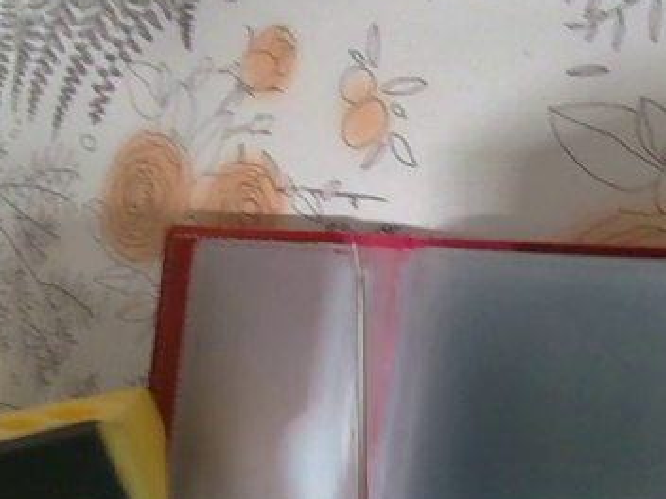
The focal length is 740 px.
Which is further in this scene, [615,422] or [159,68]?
[159,68]

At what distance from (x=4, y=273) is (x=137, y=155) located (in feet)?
0.255

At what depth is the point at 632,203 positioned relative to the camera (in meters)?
0.135

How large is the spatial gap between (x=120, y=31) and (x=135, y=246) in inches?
2.81

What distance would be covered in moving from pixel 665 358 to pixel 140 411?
0.358ft

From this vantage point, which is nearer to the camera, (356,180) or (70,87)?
(356,180)

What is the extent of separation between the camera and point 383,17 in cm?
17.7

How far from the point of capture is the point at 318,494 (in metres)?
0.164

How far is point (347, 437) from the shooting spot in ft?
0.528

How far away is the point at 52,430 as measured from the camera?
13.8 centimetres

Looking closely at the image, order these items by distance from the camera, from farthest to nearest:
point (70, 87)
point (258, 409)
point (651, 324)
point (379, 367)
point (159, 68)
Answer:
point (70, 87) → point (159, 68) → point (258, 409) → point (379, 367) → point (651, 324)

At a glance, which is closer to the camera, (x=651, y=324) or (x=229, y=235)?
(x=651, y=324)

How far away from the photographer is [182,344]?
0.641ft

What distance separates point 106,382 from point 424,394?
0.368 feet

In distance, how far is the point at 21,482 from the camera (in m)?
0.129

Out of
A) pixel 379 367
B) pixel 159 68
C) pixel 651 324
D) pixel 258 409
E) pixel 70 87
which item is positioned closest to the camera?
pixel 651 324

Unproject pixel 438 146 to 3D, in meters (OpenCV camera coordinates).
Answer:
(0.023, -0.022, 0.162)

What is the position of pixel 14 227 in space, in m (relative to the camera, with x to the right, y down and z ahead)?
(-0.113, -0.007, 0.265)

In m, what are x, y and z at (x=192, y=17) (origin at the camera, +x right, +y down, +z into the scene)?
(-0.041, -0.066, 0.220)

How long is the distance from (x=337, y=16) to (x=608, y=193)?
8.4 centimetres

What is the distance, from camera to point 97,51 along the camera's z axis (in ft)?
0.811

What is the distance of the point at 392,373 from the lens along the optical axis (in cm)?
15.7

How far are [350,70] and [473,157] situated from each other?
42 millimetres
